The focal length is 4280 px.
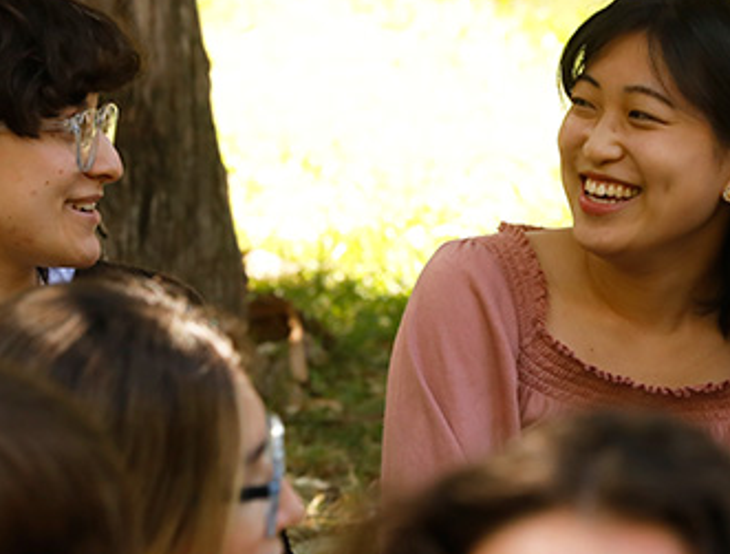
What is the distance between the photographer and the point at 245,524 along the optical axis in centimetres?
466

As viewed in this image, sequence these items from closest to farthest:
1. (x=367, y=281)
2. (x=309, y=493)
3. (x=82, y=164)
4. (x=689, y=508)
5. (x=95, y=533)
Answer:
1. (x=689, y=508)
2. (x=95, y=533)
3. (x=82, y=164)
4. (x=309, y=493)
5. (x=367, y=281)

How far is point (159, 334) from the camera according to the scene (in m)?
4.55

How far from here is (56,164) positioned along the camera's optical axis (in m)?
6.62

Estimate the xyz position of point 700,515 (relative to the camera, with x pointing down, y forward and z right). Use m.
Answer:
(0.18, 3.21, 0.25)

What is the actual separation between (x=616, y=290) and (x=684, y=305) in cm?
14

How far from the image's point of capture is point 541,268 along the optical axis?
23.4 feet

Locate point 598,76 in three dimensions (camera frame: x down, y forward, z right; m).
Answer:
(-0.33, 6.97, 0.38)

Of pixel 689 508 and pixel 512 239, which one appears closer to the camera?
pixel 689 508

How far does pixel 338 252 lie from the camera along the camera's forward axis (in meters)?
11.9

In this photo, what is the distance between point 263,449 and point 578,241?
7.62 ft

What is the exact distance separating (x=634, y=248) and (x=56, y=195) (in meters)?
0.96

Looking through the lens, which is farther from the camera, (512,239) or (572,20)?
(572,20)

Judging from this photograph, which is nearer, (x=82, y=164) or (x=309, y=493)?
(x=82, y=164)

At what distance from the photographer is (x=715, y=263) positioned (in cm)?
718

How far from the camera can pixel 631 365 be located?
7.00 metres

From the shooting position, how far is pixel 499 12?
15.8 metres

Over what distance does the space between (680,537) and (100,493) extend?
0.82 m

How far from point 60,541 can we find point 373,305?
743 cm

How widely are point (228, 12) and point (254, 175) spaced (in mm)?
2967

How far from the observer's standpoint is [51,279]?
6993 mm

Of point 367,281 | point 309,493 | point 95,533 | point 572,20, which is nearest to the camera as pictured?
point 95,533

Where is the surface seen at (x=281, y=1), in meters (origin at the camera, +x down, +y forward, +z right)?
(-1.05, 16.34, -0.32)
